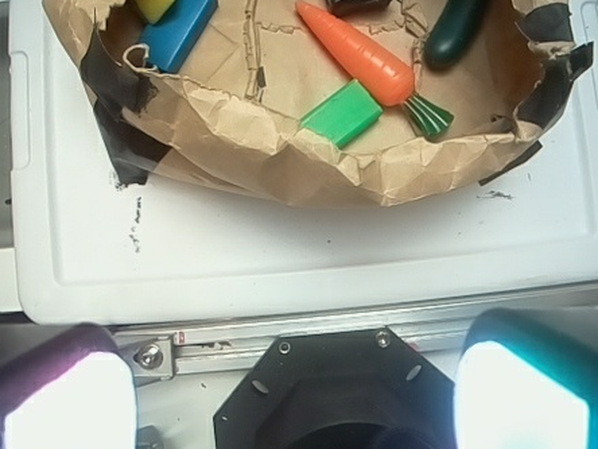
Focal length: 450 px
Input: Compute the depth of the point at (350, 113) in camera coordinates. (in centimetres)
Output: ~28.2 cm
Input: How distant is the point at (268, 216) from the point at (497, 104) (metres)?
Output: ~0.170 m
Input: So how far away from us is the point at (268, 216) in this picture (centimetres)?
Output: ~30.6 cm
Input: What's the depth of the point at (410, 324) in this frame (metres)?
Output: ~0.309 m
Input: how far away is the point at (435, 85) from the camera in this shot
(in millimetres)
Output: ~291 mm
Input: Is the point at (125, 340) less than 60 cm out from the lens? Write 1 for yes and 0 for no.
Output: 1
